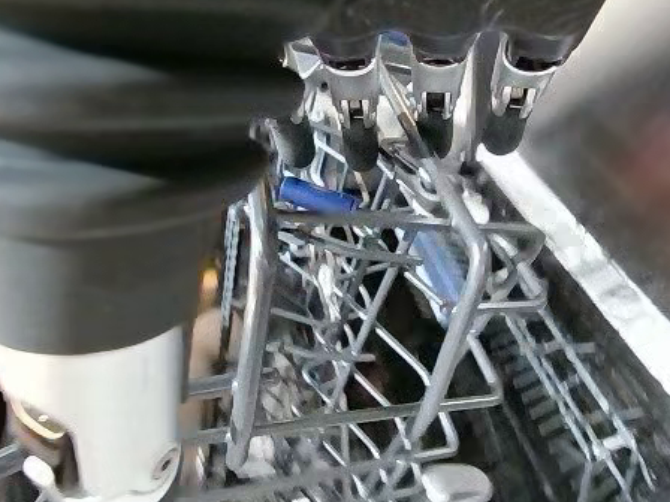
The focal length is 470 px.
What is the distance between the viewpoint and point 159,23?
58mm

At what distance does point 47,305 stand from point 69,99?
40mm

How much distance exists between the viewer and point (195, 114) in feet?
0.214

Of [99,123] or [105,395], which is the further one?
[105,395]

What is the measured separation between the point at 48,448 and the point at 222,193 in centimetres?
8.2

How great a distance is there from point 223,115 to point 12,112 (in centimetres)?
2.4

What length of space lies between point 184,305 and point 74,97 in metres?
0.047

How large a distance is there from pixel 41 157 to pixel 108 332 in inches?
1.53

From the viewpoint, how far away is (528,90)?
15.5 centimetres

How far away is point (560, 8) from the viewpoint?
86 mm

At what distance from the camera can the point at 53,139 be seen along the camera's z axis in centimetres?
6.2

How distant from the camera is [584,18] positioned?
90 millimetres

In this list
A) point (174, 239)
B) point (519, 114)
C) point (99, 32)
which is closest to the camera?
point (99, 32)

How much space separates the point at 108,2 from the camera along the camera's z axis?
0.176ft

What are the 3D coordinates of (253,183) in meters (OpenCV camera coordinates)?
(-0.013, -0.011, 0.078)

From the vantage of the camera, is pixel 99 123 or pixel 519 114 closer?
pixel 99 123

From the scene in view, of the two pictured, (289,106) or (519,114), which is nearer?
(289,106)

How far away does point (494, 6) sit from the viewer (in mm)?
85

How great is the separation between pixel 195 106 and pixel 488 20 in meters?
0.056

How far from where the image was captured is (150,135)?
2.54 inches

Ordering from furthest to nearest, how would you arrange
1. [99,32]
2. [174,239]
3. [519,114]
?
[519,114]
[174,239]
[99,32]

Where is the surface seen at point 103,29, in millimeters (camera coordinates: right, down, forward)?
(-25, -24, 56)

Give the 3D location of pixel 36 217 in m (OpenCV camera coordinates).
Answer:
(-0.038, -0.004, 0.064)
